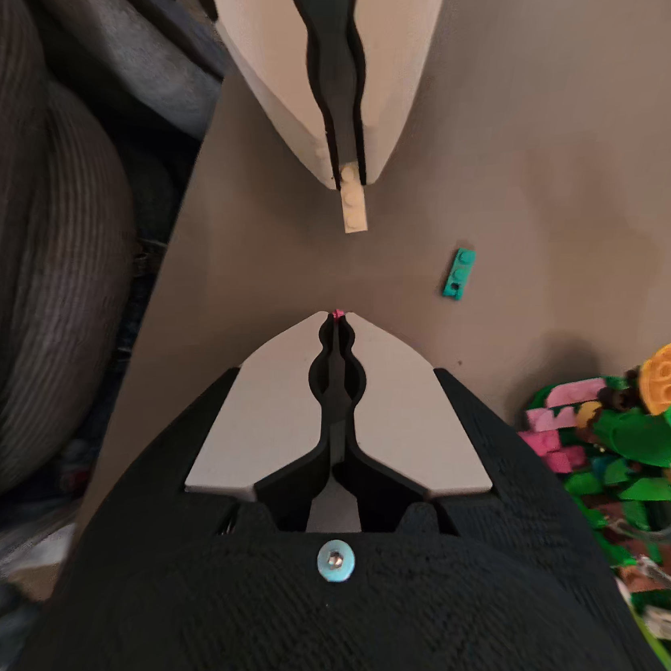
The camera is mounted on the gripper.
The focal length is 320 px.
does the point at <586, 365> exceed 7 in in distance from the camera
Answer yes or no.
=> no
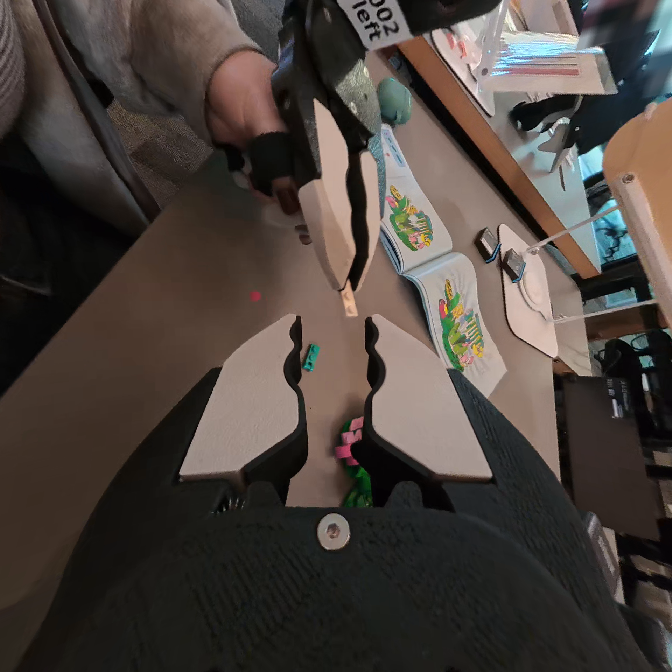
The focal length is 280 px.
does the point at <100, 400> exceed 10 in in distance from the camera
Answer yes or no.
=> no
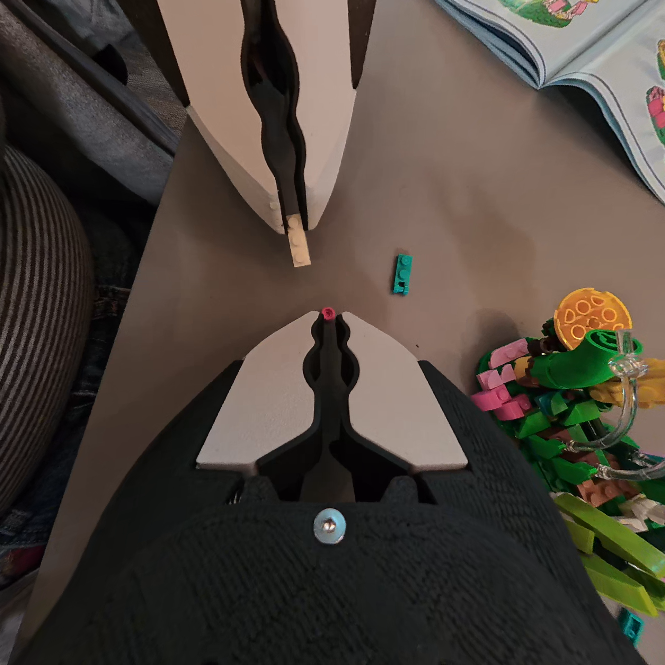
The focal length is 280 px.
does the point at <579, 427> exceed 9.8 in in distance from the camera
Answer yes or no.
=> no
